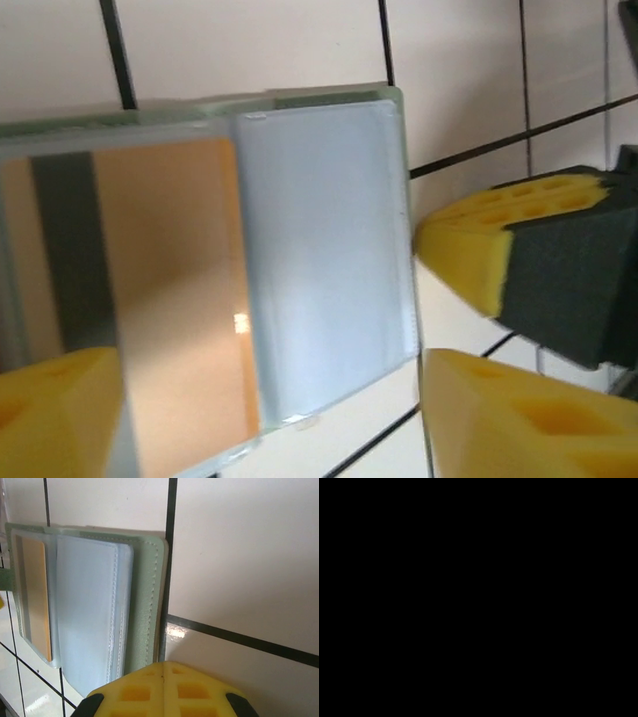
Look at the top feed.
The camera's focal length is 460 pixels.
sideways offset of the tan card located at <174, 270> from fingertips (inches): left: 1
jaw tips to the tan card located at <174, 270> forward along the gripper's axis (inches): 1
